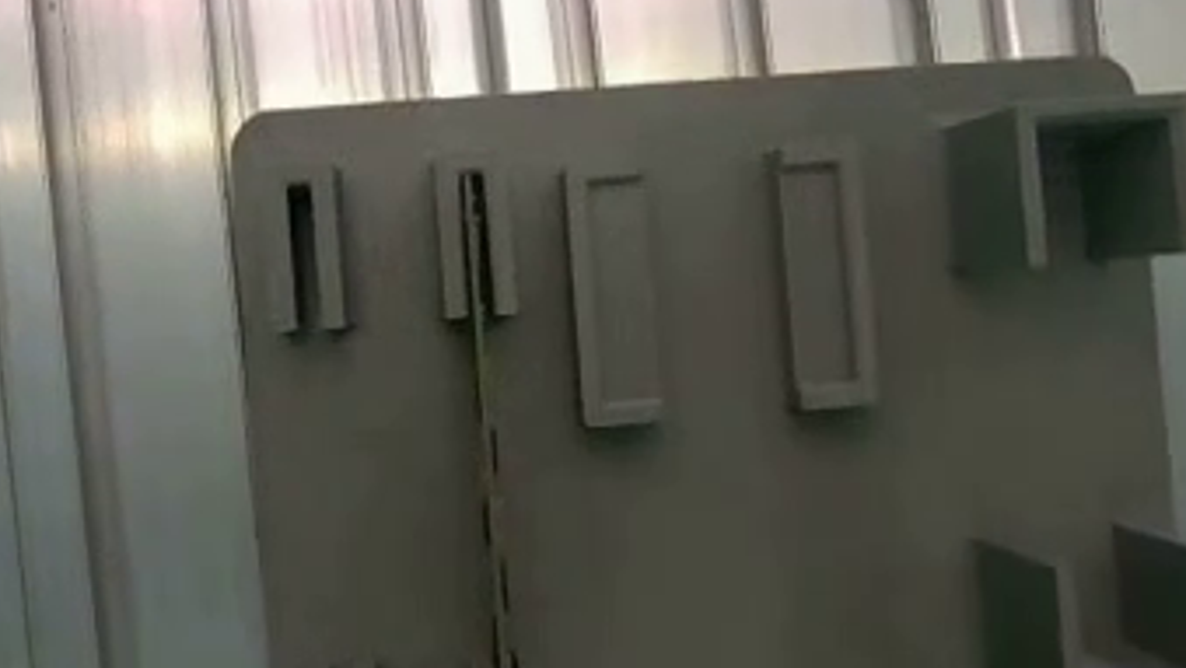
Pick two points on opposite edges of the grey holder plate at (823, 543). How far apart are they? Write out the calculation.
Actual size ≈ 20.4 cm
Opposite edges: (268, 600), (1171, 518)
Size in pixels = √((1171 - 268)² + (600 - 518)²) = 907 px
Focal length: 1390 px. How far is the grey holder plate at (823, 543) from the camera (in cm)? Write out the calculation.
Distance from the camera = focal length · actual size / size in pixels = 1390 · 20.4 / 907 = 31.3 cm
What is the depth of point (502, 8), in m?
0.320
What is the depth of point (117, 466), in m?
0.314
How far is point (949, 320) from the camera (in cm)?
31.3
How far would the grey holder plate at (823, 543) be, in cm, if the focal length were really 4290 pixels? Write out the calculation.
Distance from the camera = focal length · actual size / size in pixels = 4290 · 20.4 / 907 = 96.5 cm
